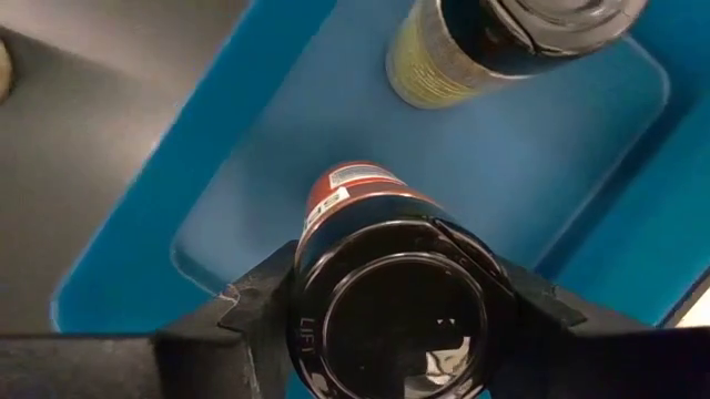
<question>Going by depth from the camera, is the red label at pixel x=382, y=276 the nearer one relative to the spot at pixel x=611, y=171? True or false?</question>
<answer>true</answer>
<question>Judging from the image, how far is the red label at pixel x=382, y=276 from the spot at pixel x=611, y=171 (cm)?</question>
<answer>around 18.5 cm</answer>
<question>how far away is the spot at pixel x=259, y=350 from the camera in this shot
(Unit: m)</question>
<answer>around 0.064 m</answer>
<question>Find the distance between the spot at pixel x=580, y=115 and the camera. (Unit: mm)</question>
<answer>around 189 mm</answer>
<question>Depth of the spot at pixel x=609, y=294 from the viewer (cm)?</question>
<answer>around 15.8 cm</answer>
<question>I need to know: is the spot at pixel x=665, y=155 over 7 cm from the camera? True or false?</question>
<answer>true</answer>
